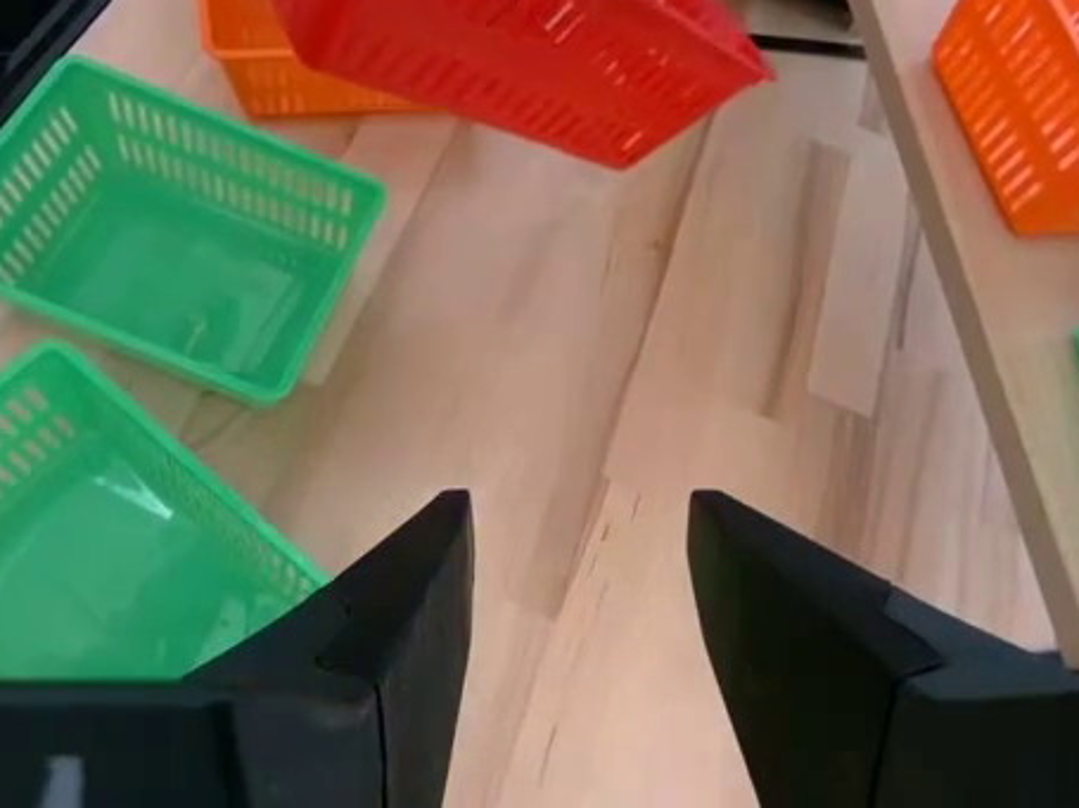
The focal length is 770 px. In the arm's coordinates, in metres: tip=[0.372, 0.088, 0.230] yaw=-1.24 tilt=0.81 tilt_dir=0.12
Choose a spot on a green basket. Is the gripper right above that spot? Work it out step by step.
Green basket: pixel (136, 216)
Spot straight below the gripper: (425, 658)
Offset right in the image ≈ -0.150 m
Offset up in the image ≈ 0.196 m
Image right, in the arm's axes = (cos(yaw), sin(yaw)) = (cos(-1.24), sin(-1.24)) = (0.325, -0.946)
Image up, in the arm's axes = (-sin(yaw), cos(yaw)) = (0.946, 0.325)
Move = offset right × image right + offset up × image up = -0.150 × (0.325, -0.946) + 0.196 × (0.946, 0.325) = (0.137, 0.206) m
Goal = tip + move = (0.372, 0.088) + (0.137, 0.206) = (0.509, 0.294) m
Distance to move = √(0.137² + 0.206²) = 0.247 m
Lined up (within 0.02 m)? 0.247 ≥ 0.02, so no
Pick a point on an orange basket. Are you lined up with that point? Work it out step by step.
Orange basket: pixel (1075, 133)
Spot straight below the gripper: (425, 658)
Offset right in the image ≈ 0.182 m
Offset up in the image ≈ 0.149 m
Image right, in the arm's axes = (cos(yaw), sin(yaw)) = (cos(-1.24), sin(-1.24)) = (0.325, -0.946)
Image up, in the arm's axes = (-sin(yaw), cos(yaw)) = (0.946, 0.325)
Move = offset right × image right + offset up × image up = 0.182 × (0.325, -0.946) + 0.149 × (0.946, 0.325) = (0.200, -0.124) m
Goal = tip + move = (0.372, 0.088) + (0.200, -0.124) = (0.572, -0.036) m
Distance to move = √(0.200² + (-0.124)²) = 0.235 m
Lined up (within 0.02 m)? 0.235 ≥ 0.02, so no
